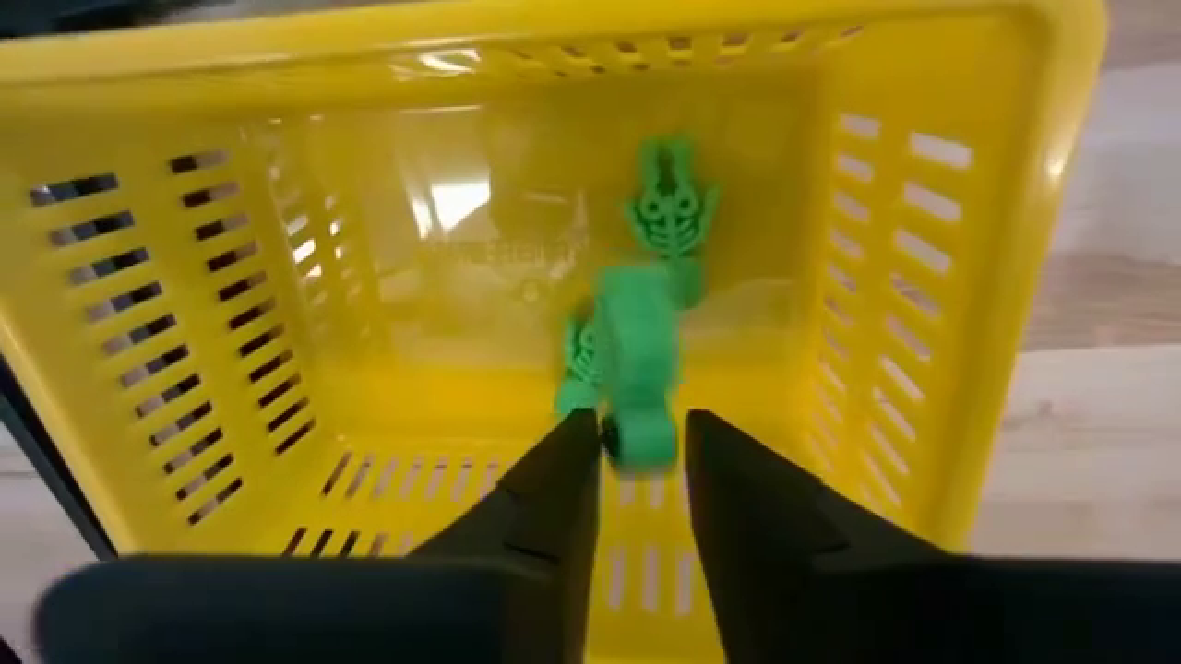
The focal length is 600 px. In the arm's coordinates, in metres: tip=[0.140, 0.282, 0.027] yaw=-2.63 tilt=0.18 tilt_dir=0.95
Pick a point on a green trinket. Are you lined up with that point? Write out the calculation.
Green trinket: at (635, 351)
Spot straight below the gripper: (649, 440)
Gap right in the picture ≈ -0.002 m
Gap up in the picture ≈ 0.022 m
Picture right, in the arm's axes = (cos(yaw), sin(yaw)) = (cos(-2.63), sin(-2.63)) = (-0.872, -0.490)
Picture up, in the arm's axes = (-sin(yaw), cos(yaw)) = (0.490, -0.872)
Move = gap right × picture right + gap up × picture up = -0.002 × (-0.872, -0.490) + 0.022 × (0.490, -0.872) = (0.013, -0.018) m
New position = tip + move = (0.140, 0.282) + (0.013, -0.018) = (0.153, 0.264) m
Distance to move = √(0.013² + (-0.018)²) = 0.022 m
Lined up (within 0.02 m)? 0.022 ≥ 0.02, so no
